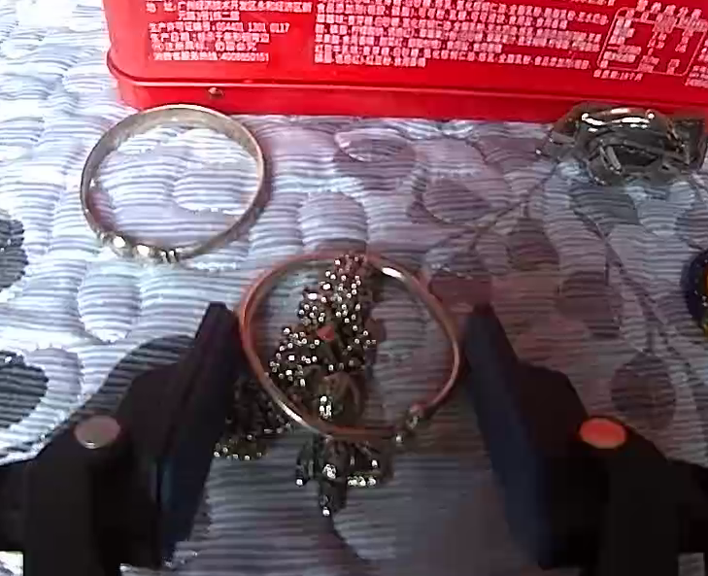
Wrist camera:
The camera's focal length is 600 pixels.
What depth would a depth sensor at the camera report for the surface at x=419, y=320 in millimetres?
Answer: 135
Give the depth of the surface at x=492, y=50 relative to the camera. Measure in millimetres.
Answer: 148
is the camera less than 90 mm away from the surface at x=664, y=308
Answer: Nope.
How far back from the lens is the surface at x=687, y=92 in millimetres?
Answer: 163
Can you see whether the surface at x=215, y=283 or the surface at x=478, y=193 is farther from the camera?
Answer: surface at x=478, y=193
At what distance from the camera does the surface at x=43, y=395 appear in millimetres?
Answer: 115
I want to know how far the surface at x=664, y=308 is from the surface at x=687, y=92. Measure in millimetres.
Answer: 75
